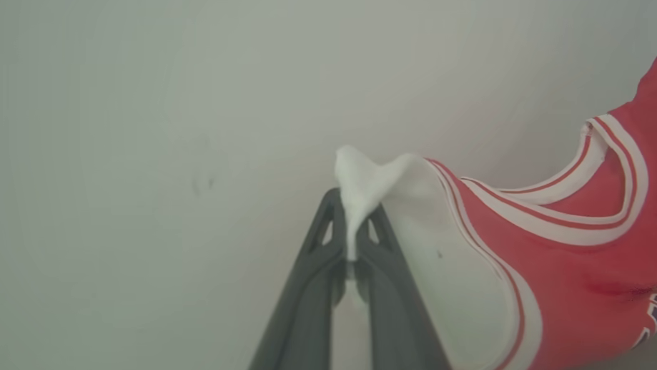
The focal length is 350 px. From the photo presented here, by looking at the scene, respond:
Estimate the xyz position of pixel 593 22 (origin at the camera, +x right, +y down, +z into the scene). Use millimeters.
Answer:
(256, -157, 302)

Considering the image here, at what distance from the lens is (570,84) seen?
32.0 centimetres

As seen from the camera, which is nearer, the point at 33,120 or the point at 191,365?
the point at 33,120

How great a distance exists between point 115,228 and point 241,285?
0.346 feet

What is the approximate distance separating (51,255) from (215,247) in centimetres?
10.8

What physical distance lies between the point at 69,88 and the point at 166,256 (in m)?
0.132

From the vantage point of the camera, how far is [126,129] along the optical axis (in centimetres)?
23.9

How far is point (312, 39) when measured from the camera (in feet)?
0.807

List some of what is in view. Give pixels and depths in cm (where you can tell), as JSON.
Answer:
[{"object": "pale wall", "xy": [158, 70], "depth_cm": 23.0}, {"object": "garment", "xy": [630, 235]}]

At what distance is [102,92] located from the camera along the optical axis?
0.228 meters

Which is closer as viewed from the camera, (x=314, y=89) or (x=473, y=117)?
(x=314, y=89)

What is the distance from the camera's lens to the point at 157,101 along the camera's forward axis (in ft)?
0.778

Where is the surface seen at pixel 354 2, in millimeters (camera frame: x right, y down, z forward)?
(19, -130, 243)

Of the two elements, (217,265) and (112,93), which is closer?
(112,93)

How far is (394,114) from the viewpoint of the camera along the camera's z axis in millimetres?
284

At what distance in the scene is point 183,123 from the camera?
246 mm

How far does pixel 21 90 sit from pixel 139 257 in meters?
0.132

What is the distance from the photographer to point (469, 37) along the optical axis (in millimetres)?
275
